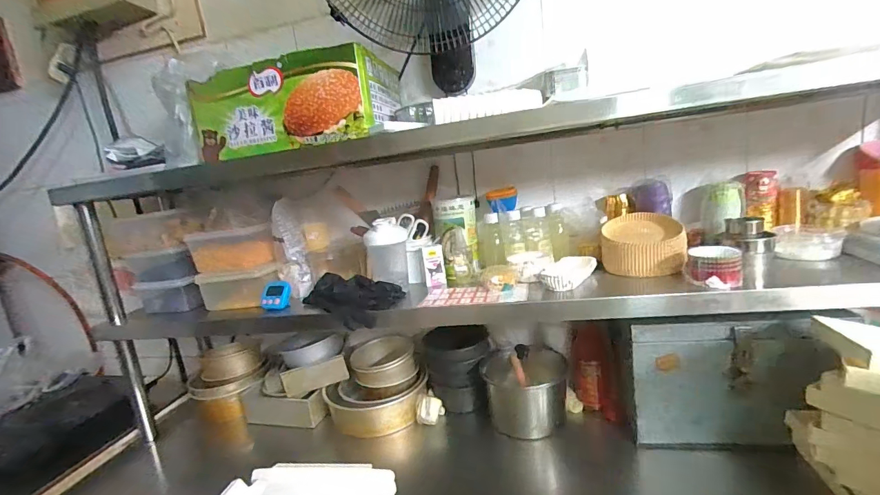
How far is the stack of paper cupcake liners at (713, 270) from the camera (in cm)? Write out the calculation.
Endpoints: (684, 268), (743, 267)
Real size ≈ 10.0 cm
Size in pixels = √((743 - 684)² + (268 - 267)²) = 59 px
Focal length ≈ 400 px
Distance = focal length · real size / size in pixels = 400 · 10.0 / 59 = 67.8 cm
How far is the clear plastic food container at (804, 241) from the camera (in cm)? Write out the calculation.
Endpoints: (774, 241), (842, 247)
Real size ≈ 12.9 cm
Size in pixels = √((842 - 774)² + (247 - 241)²) = 68 px
Distance = focal length · real size / size in pixels = 400 · 12.9 / 68 = 75.9 cm
